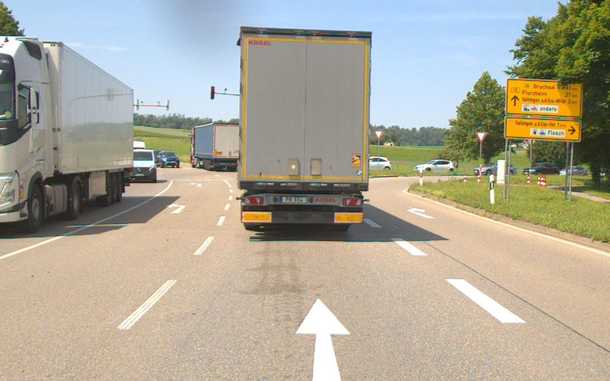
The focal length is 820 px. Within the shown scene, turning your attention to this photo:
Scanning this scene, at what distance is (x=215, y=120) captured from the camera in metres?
70.7

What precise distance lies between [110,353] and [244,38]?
9.72 m

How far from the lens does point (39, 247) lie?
14460mm

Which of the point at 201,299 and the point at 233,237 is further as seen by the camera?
the point at 233,237

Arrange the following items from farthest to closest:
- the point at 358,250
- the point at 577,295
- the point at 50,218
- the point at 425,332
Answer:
1. the point at 50,218
2. the point at 358,250
3. the point at 577,295
4. the point at 425,332

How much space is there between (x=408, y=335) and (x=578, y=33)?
83.6 ft

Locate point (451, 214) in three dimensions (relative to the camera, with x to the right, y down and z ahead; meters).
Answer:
(4.52, 0.71, 25.15)

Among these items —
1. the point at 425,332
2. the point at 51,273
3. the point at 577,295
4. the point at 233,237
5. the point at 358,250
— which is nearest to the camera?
the point at 425,332

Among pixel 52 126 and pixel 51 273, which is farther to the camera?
pixel 52 126

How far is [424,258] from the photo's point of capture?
13.4m

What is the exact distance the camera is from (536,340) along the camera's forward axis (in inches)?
286

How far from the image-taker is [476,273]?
38.3 feet

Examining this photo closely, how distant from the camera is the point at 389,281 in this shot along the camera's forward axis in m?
11.0

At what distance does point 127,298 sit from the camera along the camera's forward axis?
933 cm

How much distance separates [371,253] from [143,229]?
20.4ft

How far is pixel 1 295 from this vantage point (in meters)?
9.46

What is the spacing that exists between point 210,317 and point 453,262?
5751mm

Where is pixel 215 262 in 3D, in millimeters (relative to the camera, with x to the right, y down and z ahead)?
(-1368, 1047, 12717)

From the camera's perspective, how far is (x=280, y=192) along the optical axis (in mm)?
19134

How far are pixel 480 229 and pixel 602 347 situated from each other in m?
12.6

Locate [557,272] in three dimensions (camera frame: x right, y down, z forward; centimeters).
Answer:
(371, 115, 1191)

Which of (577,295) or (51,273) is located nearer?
(577,295)

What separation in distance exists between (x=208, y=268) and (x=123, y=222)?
8.92 metres
